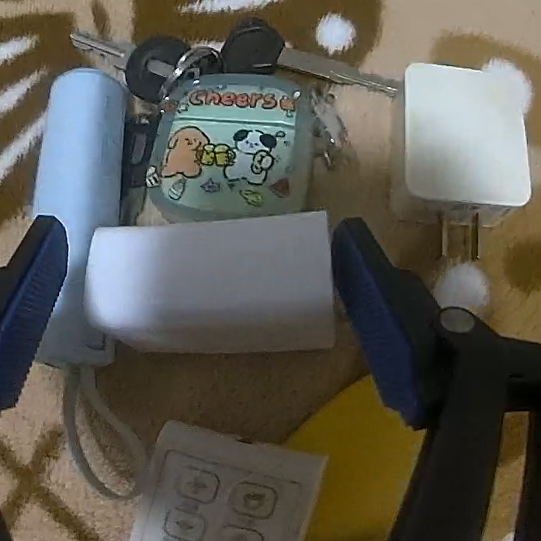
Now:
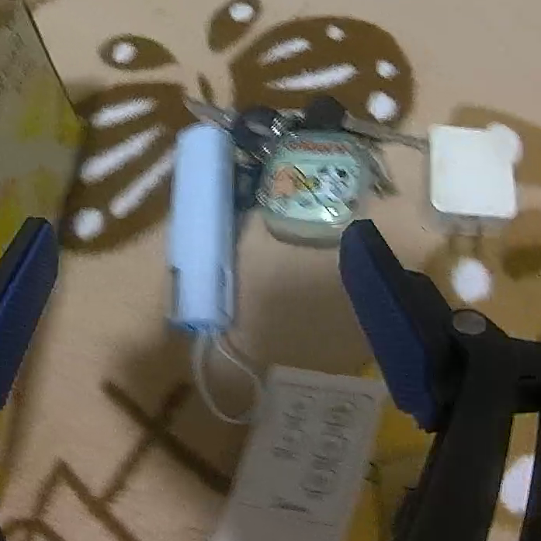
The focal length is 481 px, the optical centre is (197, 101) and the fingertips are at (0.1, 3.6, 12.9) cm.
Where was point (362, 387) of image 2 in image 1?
[283, 467]
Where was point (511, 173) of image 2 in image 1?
[523, 133]
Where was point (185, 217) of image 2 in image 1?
[47, 203]
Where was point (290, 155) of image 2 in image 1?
[195, 112]
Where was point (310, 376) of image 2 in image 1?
[213, 444]
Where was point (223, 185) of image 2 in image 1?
[101, 156]
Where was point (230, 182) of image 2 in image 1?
[116, 149]
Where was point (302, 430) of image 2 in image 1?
[202, 516]
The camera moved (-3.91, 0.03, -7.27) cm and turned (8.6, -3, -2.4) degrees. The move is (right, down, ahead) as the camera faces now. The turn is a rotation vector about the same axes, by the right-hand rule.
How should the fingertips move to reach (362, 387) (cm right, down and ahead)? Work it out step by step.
In image 1: (283, 467)
Lens distortion: too large to triangulate
Depth by eye ≈ 15.0 cm
Right of the camera ≈ 6.3 cm
Down from the camera ≈ 10.8 cm
From the fingertips = (right, down, depth) - fingertips = (6.3, 10.8, 15.0) - (0.1, 3.6, 12.9) = (6.2, 7.2, 2.1) cm
Would closing now pinch that exact spot? no
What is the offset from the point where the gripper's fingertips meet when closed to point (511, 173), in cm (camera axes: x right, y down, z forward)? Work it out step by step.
In image 1: (523, 133)
Lens distortion: too large to triangulate
Depth by eye ≈ 19.3 cm
Right of the camera ≈ 15.1 cm
Down from the camera ≈ 3.5 cm
From the fingertips = (right, down, depth) - fingertips = (15.1, 3.5, 19.3) - (0.1, 3.6, 12.9) = (15.0, -0.1, 6.4) cm
Would closing now pinch that exact spot? no
